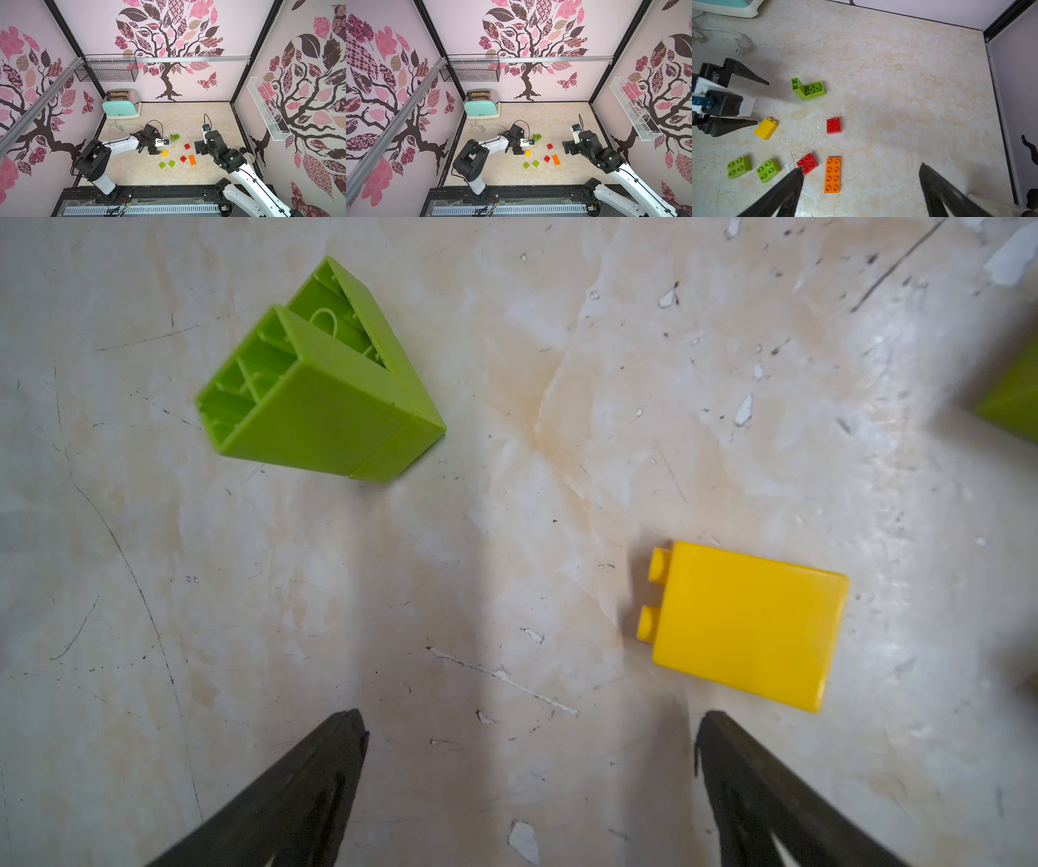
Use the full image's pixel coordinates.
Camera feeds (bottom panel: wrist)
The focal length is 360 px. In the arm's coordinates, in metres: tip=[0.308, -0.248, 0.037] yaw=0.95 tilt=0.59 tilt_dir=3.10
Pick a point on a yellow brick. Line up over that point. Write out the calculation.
Yellow brick: at (741, 622)
Spot straight below the gripper: (550, 691)
Error right in the image ≈ 0.053 m
Error up in the image ≈ 0.028 m
Image right, in the arm's axes = (cos(yaw), sin(yaw)) = (cos(0.95), sin(0.95)) = (0.582, 0.813)
Image up, in the arm's axes = (-sin(yaw), cos(yaw)) = (-0.813, 0.582)
Move = error right × image right + error up × image up = 0.053 × (0.582, 0.813) + 0.028 × (-0.813, 0.582) = (0.008, 0.059) m
New position = tip + move = (0.308, -0.248) + (0.008, 0.059) = (0.316, -0.189) m
Length of the move = √(0.008² + 0.059²) = 0.060 m
Lined up to begin with (within 0.02 m)? 0.060 ≥ 0.02, so no
